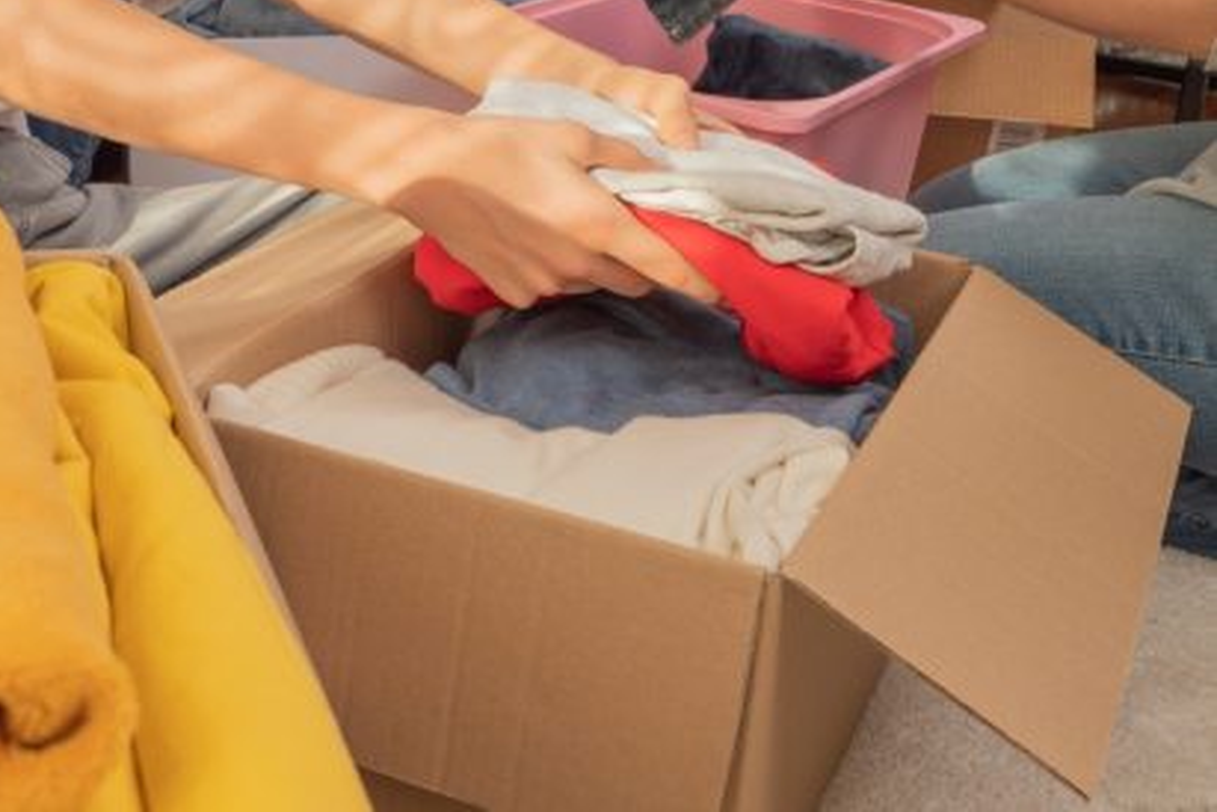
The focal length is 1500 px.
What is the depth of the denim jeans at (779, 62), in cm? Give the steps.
Endpoints: (713, 24), (885, 69)
True size ~ 16.4 cm
Size in the image = sqrt((885 - 713)**2 + (69 - 24)**2) = 178 px
Distance = focal length * true size / size in the image = 1500 * 16.4 / 178 = 138.2 cm
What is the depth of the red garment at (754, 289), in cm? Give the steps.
Endpoints: (413, 247), (893, 340)
True size ~ 24.0 cm
Size in the image = sqrt((893 - 413)**2 + (340 - 247)**2) = 489 px
Distance = focal length * true size / size in the image = 1500 * 24.0 / 489 = 73.6 cm
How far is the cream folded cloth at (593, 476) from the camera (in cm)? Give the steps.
Endpoints: (217, 383), (799, 537)
True size ~ 27.6 cm
Size in the image = sqrt((799 - 217)**2 + (537 - 383)**2) = 602 px
Distance = focal length * true size / size in the image = 1500 * 27.6 / 602 = 68.8 cm
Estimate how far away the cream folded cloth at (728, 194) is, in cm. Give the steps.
Endpoints: (487, 88), (912, 261)
True size ~ 22.4 cm
Size in the image = sqrt((912 - 487)**2 + (261 - 88)**2) = 459 px
Distance = focal length * true size / size in the image = 1500 * 22.4 / 459 = 73.2 cm
